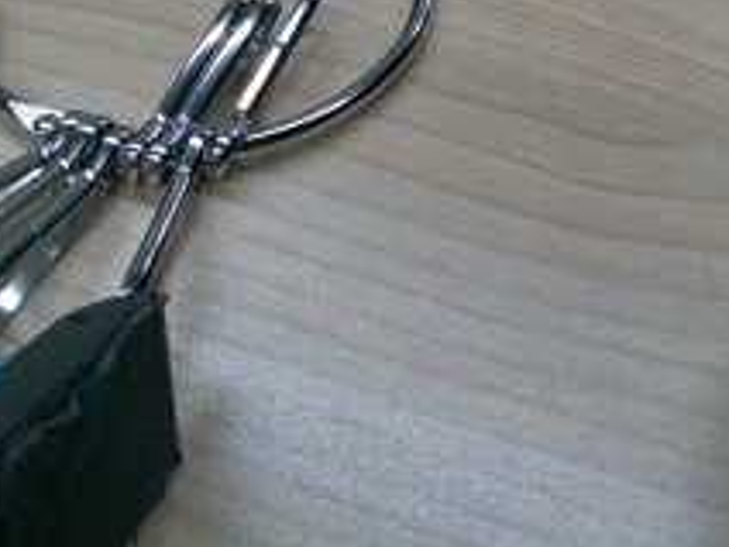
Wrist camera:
Q: i need the depth for the surface at (132, 80)
Roughly is fine.
A: 0.14 metres or so.
Q: Which has more distance from the camera: the surface at (397, 228) or the surface at (63, 43)?
A: The surface at (63, 43), I'd say.
Q: How far back from the lens is the surface at (318, 91)? Roughly is fine.
A: 0.13 metres from the camera.
Q: What's the 3D distance the surface at (132, 80) to the surface at (397, 228)? Roughly is fine.
A: About 0.06 metres, straight-line.
Q: Which sits further from the lens, the surface at (349, 142) or the surface at (156, 517)?
A: Probably the surface at (349, 142).
Q: Give an estimate of the distance between the surface at (390, 545) and the surface at (349, 142). Roughly is fine.
A: About 0.06 metres apart.
Q: Does the surface at (390, 545) sit beyond the 0.2 metres mark from the camera?
A: No.
Q: What distance separates the surface at (156, 517) from the surface at (318, 91)? Roughly is fine.
A: About 0.07 metres apart.
